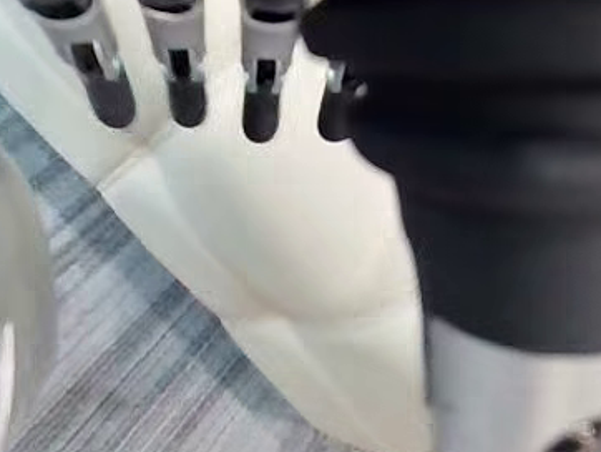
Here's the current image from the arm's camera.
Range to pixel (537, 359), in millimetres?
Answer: 75 mm
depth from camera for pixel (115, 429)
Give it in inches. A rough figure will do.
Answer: 23 in
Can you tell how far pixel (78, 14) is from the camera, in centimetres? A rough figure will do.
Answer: 12 cm
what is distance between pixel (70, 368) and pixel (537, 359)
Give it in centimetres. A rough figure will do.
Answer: 61 cm
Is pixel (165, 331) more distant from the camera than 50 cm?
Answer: yes
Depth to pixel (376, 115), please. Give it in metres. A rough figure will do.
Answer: 0.07 m
